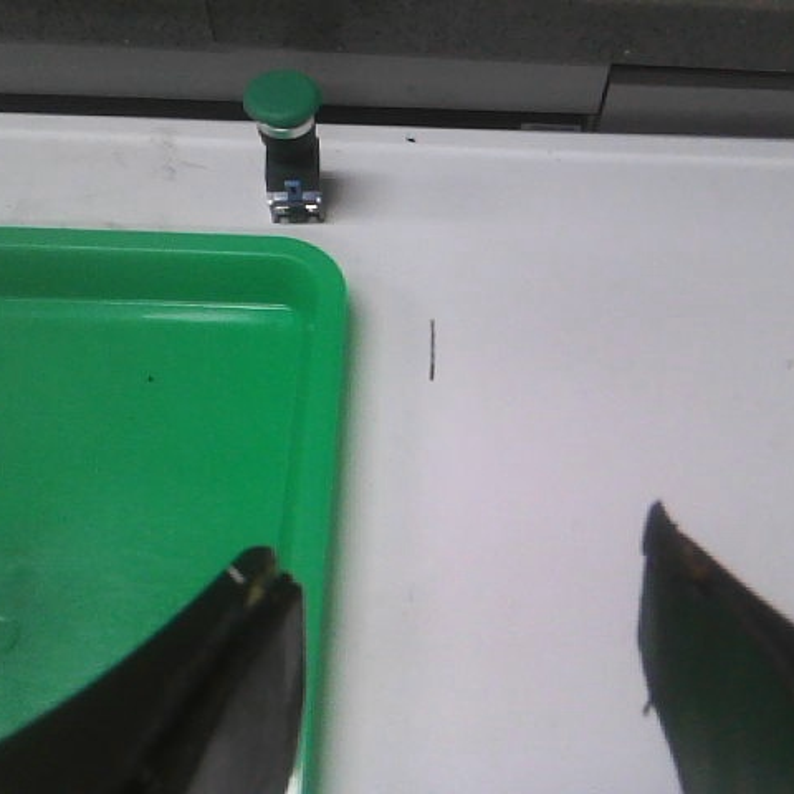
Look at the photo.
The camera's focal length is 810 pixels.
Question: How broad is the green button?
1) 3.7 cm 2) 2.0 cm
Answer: 1

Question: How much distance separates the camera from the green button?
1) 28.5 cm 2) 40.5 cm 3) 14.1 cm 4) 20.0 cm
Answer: 2

